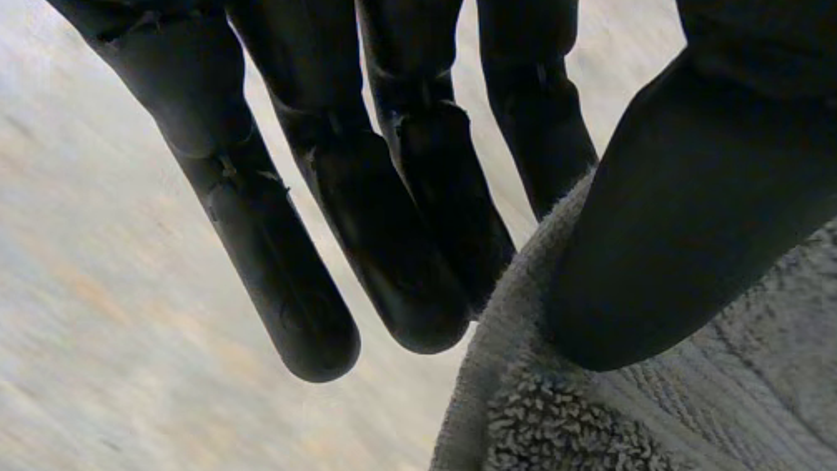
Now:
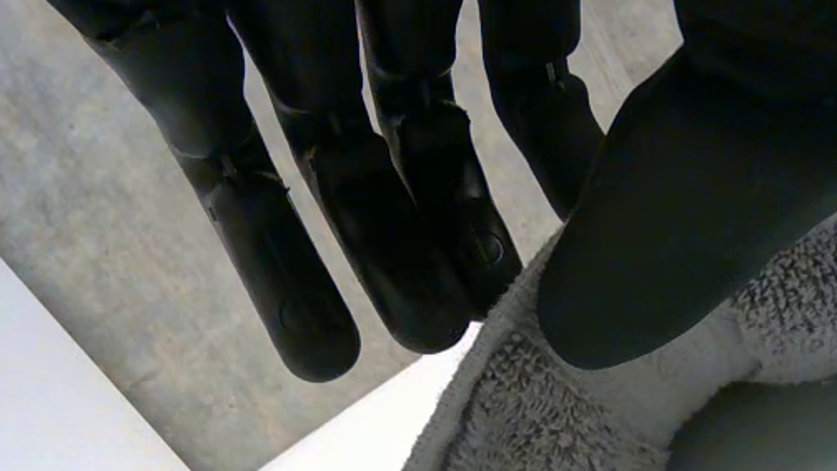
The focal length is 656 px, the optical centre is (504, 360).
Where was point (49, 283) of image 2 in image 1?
out of view
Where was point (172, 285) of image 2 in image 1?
out of view
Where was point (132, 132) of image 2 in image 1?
out of view
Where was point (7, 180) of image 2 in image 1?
out of view
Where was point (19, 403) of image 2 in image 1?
out of view
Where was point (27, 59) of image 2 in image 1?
out of view
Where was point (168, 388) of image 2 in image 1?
out of view
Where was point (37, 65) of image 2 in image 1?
out of view
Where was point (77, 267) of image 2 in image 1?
out of view
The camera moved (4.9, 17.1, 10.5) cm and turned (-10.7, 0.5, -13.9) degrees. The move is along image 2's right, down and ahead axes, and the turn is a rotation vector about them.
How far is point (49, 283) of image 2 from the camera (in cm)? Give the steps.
Same point in image 1: out of view, so can't triangulate
Estimated depth ≈ 58.1 cm
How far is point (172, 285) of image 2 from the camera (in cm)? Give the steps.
Same point in image 1: out of view, so can't triangulate
Estimated depth ≈ 60.2 cm
